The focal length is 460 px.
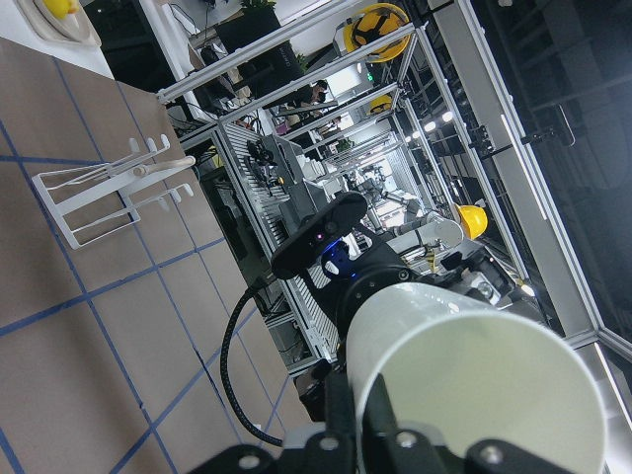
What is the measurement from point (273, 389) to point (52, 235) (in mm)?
773

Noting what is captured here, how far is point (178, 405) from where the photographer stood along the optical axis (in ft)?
2.755

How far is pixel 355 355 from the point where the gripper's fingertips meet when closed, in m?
0.017

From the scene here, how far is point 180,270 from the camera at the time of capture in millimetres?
1065

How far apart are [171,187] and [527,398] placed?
45.21 inches

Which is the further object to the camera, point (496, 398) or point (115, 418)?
point (115, 418)

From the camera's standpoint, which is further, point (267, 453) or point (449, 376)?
point (449, 376)

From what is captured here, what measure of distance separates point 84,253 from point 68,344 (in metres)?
0.174

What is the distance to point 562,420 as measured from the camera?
0.162 metres

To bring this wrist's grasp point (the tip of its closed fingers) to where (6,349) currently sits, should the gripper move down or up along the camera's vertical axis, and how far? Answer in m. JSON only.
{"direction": "down", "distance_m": 0.077}

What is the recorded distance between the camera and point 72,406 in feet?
2.017

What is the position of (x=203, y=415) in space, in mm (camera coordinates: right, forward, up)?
(-228, 909, -350)

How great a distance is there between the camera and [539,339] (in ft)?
0.545

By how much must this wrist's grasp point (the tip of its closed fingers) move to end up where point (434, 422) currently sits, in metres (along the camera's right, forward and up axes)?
(0.038, 0.037, -0.022)

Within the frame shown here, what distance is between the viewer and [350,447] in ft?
0.367

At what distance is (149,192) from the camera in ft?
3.579

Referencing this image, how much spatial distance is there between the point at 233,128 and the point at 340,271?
1911 millimetres

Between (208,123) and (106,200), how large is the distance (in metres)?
1.131

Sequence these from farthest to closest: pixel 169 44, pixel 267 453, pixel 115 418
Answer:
pixel 169 44
pixel 115 418
pixel 267 453

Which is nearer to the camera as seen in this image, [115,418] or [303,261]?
[303,261]

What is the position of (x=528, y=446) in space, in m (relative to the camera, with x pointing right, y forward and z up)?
(0.079, 0.171, -0.078)

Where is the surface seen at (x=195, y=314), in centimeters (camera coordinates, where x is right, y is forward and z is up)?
(-28.2, 104.5, -17.3)

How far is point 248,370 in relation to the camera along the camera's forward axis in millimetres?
1194

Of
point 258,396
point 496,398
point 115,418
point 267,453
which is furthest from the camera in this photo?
point 258,396

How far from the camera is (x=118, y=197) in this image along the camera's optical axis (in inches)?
36.95

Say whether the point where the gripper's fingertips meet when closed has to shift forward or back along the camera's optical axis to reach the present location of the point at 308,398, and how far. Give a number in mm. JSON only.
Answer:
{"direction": "forward", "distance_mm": 102}

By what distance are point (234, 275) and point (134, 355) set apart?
609 mm
